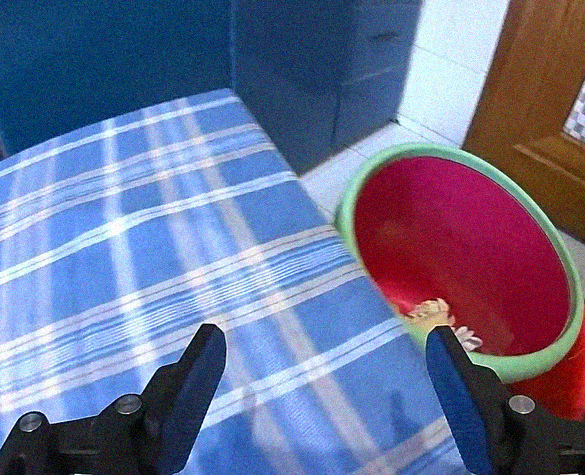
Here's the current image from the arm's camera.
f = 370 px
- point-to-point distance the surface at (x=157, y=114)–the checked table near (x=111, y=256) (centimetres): 19.9
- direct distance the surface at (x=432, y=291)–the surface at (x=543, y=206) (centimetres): 83.5
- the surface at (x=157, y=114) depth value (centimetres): 37.0
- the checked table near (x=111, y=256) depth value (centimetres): 23.9
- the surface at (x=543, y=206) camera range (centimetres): 100.9
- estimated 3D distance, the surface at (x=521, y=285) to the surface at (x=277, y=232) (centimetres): 29.5
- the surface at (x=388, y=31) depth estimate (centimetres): 98.0
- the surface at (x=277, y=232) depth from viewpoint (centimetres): 25.9
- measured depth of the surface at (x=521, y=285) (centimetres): 35.8
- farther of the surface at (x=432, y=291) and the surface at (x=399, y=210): surface at (x=432, y=291)
